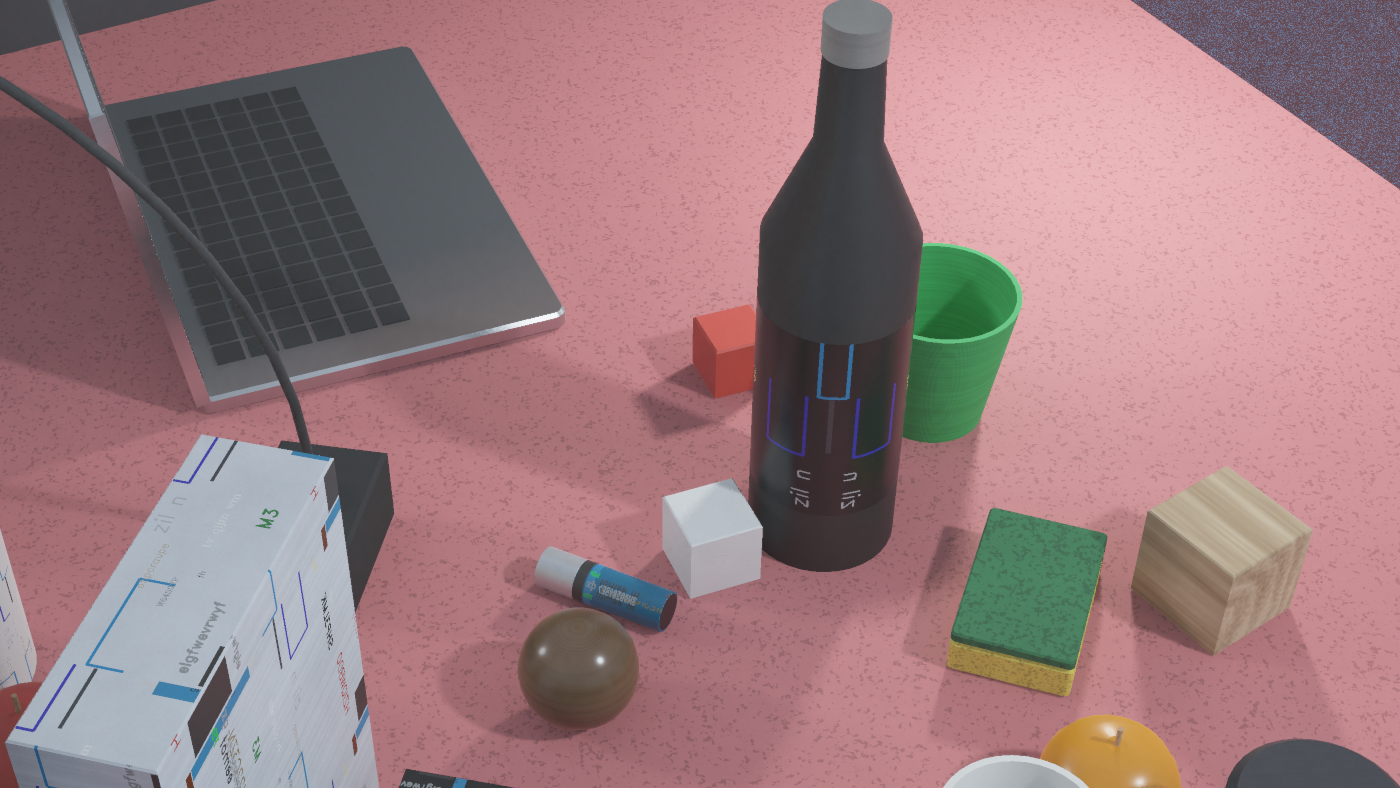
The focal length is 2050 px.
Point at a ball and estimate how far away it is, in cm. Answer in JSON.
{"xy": [578, 668], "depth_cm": 92.9}
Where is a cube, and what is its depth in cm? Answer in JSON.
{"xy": [725, 349], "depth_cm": 112.5}
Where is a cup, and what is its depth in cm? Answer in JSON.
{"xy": [958, 367], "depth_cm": 107.4}
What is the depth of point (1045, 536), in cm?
103.1
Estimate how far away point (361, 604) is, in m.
1.024
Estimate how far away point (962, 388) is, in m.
1.089
